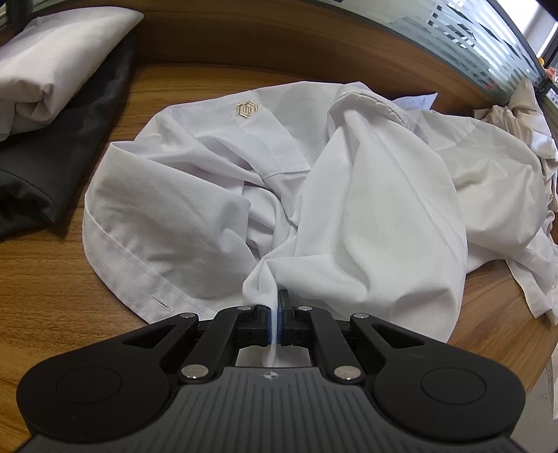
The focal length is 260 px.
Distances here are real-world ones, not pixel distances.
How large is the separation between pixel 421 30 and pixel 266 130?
0.411 m

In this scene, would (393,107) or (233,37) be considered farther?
(233,37)

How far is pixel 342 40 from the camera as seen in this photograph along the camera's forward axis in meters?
0.349

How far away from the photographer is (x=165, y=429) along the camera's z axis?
39 millimetres

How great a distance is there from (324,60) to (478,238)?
1.215 feet

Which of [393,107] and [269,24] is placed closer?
[393,107]

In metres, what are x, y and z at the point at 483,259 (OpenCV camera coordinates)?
(0.274, 0.034, 0.272)

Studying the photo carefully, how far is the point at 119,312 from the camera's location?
161mm

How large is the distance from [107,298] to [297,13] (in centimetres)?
44.1

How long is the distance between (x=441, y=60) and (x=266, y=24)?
0.370 meters

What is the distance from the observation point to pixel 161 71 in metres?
0.319

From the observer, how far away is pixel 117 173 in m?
0.153

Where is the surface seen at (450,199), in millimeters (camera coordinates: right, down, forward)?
(146, -29, 186)

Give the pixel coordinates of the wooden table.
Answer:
[35,279]

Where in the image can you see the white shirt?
(349, 209)

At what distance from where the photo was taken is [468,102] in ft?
1.552

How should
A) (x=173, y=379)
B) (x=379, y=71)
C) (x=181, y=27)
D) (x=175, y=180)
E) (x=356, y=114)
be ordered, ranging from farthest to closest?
(x=379, y=71) → (x=181, y=27) → (x=356, y=114) → (x=175, y=180) → (x=173, y=379)

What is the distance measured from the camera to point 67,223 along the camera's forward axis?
0.585ft

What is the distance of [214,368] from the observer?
6.1cm
